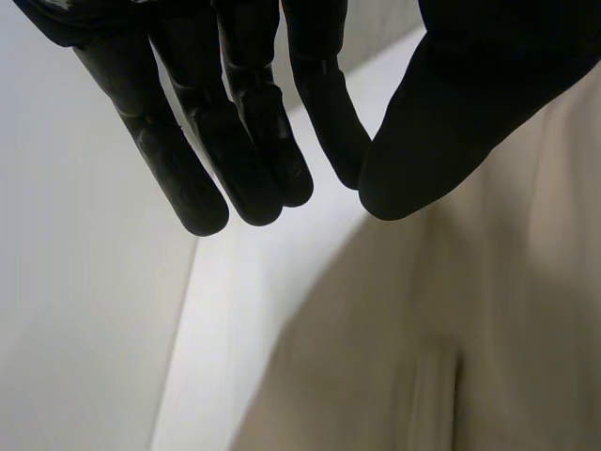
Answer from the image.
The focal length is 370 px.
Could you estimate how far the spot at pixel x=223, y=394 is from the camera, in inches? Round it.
approximately 11in
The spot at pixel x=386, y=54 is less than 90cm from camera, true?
yes
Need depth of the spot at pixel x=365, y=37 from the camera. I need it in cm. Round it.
approximately 58cm
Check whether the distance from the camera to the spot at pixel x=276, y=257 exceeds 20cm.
yes
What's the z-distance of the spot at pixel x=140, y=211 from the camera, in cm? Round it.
approximately 42cm
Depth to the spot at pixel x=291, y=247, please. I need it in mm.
approximately 348mm
